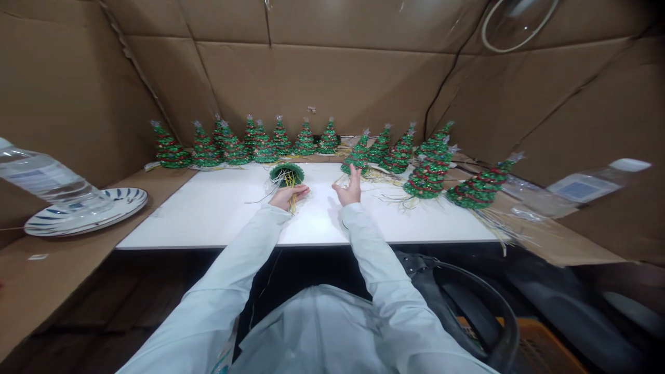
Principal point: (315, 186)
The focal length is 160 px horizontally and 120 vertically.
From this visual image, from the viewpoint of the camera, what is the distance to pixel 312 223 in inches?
15.28

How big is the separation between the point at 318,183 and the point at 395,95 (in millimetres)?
579

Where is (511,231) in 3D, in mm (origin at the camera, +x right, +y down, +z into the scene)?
(460, 139, 385)

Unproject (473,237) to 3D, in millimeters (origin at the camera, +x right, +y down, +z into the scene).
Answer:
(357, 153, 371)

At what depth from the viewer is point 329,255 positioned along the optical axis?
595mm

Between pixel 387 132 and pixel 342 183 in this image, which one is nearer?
pixel 342 183

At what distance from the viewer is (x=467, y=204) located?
1.482 ft

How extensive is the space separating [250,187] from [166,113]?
0.550m

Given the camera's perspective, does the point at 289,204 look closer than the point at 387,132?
Yes

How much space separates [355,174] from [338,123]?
472 millimetres

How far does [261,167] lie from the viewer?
0.624 m

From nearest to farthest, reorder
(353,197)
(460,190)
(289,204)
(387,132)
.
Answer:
(353,197) < (289,204) < (460,190) < (387,132)

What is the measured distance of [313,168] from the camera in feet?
2.070

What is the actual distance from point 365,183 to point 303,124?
40.4 centimetres

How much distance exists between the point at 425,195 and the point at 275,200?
0.428 m

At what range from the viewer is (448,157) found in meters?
0.422

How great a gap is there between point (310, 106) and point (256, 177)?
1.424 ft

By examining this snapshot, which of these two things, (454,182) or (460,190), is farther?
(454,182)

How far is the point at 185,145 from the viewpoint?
2.424 ft

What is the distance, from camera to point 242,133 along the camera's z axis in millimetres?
673

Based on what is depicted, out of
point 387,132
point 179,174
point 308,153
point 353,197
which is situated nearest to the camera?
point 353,197

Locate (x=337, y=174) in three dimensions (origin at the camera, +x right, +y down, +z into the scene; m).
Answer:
(0.082, -0.056, 0.595)

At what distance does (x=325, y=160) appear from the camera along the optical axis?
69.6 cm
